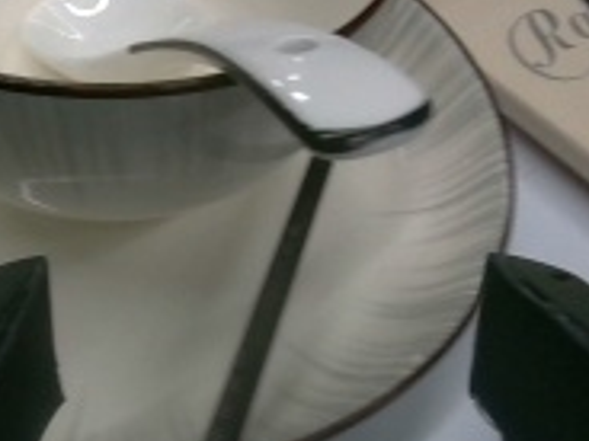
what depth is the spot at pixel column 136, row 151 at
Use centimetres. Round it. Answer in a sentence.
The spot at pixel column 136, row 151 sits 11 centimetres from the camera.

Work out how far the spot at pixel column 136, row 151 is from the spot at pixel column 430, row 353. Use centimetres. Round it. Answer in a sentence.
As the crow flies, the spot at pixel column 136, row 151 to the spot at pixel column 430, row 353 is 6 centimetres.

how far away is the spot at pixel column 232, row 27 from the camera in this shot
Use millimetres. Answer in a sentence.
Measured from the camera, the spot at pixel column 232, row 27 is 110 millimetres away.

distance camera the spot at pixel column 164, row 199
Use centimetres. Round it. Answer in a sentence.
The spot at pixel column 164, row 199 appears at a camera distance of 13 centimetres.

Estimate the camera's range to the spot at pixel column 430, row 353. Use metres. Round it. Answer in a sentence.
The camera is separated from the spot at pixel column 430, row 353 by 0.13 metres.

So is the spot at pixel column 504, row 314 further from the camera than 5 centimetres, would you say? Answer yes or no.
Yes

